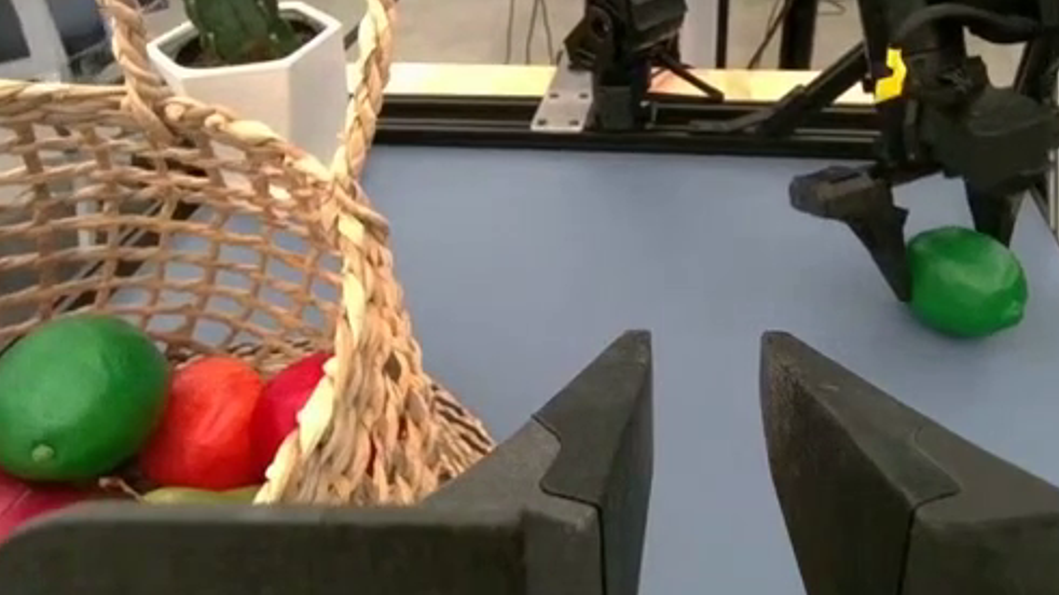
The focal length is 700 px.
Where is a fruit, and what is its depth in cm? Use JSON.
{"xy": [72, 404], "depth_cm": 28.2}
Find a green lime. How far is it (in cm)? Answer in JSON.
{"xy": [967, 305], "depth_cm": 43.9}
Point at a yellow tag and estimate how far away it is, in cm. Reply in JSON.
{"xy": [891, 87], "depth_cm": 42.3}
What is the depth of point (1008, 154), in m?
0.382
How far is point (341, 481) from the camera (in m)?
0.209
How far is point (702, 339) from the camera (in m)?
0.474
